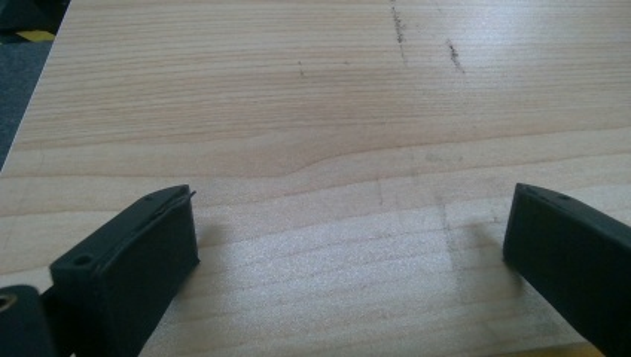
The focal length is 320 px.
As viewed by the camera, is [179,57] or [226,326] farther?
[179,57]

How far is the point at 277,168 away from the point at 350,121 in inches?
1.31

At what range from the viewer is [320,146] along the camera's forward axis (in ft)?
0.39

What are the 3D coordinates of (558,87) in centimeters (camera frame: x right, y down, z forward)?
(9.8, -3.7, 12.9)

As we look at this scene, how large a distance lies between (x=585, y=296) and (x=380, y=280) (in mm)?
48

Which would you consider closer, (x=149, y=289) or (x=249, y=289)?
(x=149, y=289)

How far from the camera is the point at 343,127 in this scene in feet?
0.40

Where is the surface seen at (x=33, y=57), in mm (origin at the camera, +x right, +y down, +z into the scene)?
(-827, -356, 939)

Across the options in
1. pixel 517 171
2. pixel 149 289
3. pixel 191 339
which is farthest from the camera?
pixel 517 171

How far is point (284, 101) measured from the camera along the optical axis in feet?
0.41

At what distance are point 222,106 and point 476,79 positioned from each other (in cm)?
10.3

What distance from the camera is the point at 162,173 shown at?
0.11 meters

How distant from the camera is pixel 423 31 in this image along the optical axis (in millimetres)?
143

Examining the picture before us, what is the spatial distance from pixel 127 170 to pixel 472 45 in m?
0.15

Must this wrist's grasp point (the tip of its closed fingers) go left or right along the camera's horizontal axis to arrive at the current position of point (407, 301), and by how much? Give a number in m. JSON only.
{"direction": "right", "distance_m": 0.017}

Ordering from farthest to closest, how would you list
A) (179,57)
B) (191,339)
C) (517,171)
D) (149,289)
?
(179,57)
(517,171)
(191,339)
(149,289)

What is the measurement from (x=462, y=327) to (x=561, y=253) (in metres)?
0.04

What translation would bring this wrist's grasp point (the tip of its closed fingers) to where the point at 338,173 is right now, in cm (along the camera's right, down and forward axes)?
(-0.2, -0.9, -0.1)

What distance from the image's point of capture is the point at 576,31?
5.60 inches

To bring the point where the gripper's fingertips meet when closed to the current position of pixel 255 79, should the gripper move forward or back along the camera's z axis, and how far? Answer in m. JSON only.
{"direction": "forward", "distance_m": 0.018}

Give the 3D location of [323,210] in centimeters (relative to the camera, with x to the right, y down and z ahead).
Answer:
(0.3, 1.0, 10.7)

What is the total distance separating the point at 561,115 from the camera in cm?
12.3

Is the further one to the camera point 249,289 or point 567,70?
point 567,70

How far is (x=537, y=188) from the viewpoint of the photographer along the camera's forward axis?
0.258 feet

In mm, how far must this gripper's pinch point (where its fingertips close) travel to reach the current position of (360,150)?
19

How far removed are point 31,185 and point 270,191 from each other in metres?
0.08

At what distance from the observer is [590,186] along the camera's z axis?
0.360ft
